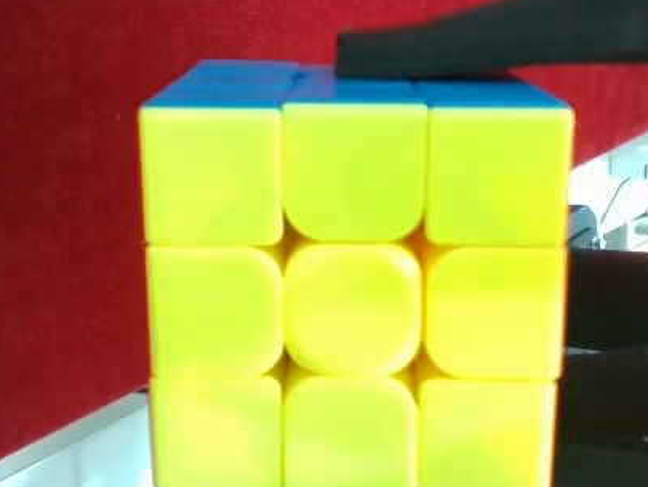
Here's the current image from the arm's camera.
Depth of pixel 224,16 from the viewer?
About 0.452 metres.

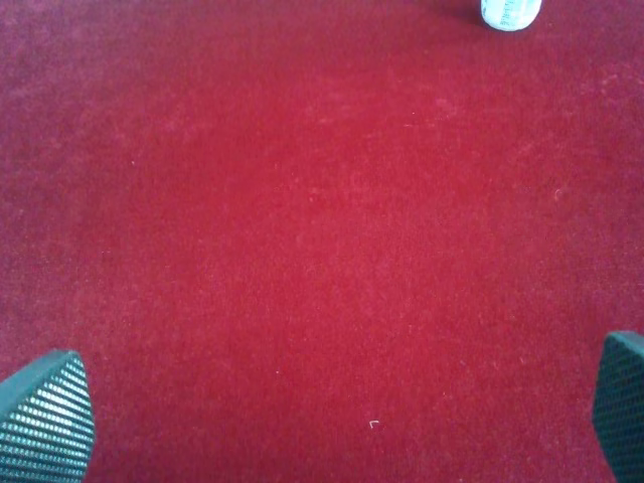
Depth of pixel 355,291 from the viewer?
About 0.410 metres.

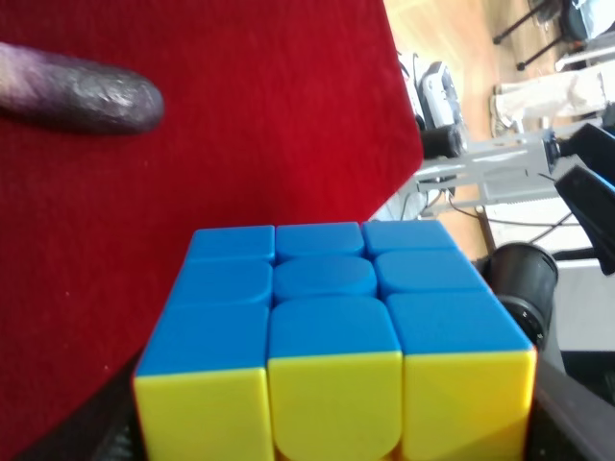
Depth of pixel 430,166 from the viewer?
About 1.276 metres.

